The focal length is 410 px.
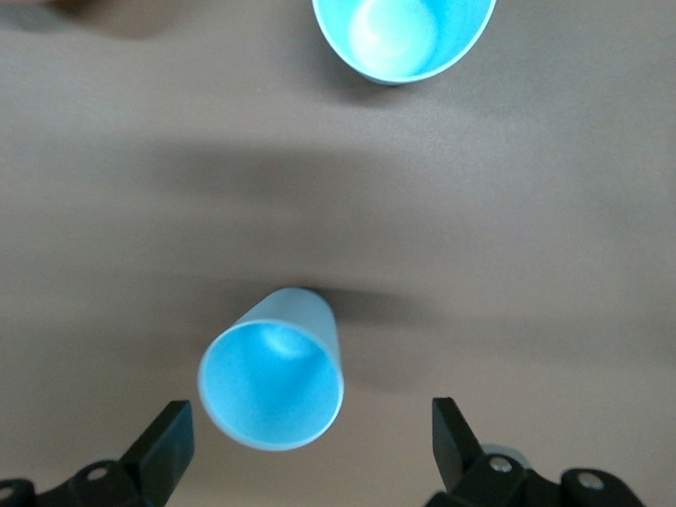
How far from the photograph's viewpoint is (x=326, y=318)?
0.26 meters

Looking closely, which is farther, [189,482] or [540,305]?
[189,482]

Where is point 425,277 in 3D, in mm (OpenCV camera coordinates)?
(57, 15, 279)

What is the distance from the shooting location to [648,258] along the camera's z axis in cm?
26.5

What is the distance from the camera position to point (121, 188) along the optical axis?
277 millimetres

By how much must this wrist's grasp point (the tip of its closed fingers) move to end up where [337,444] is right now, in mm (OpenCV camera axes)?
(8, 88, 153)

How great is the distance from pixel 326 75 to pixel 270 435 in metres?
0.21

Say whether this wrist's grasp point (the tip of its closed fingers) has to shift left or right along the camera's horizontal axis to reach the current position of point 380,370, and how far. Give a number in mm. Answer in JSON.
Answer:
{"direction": "right", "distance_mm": 40}

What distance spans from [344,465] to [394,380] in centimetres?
8.5

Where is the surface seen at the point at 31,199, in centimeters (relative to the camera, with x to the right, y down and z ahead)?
(-21.6, -3.9, 28.2)

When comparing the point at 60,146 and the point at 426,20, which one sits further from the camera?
the point at 60,146

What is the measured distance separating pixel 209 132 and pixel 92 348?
189mm

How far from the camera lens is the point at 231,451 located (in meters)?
0.33

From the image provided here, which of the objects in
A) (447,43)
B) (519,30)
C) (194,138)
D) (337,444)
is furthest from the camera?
(337,444)

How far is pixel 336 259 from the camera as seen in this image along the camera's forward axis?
0.28m

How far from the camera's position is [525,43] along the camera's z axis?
23.8 cm

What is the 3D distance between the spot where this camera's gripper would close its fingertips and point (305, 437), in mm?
64

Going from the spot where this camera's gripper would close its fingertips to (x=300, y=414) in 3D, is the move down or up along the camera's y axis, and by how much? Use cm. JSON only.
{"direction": "down", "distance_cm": 3.3}

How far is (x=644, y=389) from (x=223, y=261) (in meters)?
0.31

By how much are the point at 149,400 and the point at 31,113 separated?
0.22 meters

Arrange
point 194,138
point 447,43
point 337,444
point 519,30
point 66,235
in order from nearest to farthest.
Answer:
point 447,43, point 519,30, point 194,138, point 66,235, point 337,444

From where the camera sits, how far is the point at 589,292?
0.27m

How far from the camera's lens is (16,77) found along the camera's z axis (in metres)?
0.26

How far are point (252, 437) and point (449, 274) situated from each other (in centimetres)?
15.9

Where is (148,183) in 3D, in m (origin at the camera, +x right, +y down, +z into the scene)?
(-0.130, -0.049, 0.275)

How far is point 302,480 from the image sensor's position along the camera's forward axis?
0.33 m
